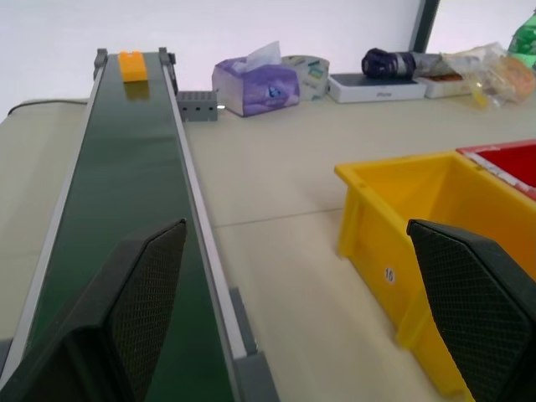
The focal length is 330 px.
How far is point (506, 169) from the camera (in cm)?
30.6
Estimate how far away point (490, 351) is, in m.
0.065
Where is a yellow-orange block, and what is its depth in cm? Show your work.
Pixel: (132, 69)
Opposite edges: (119, 67), (145, 65)
Size in the image = √((145 - 119)² + (67 - 65)²) = 26 px
True size ≈ 3.3 cm
Depth = focal length · true size / size in the image = 330 · 3.3 / 26 = 41.9 cm
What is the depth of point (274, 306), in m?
0.234
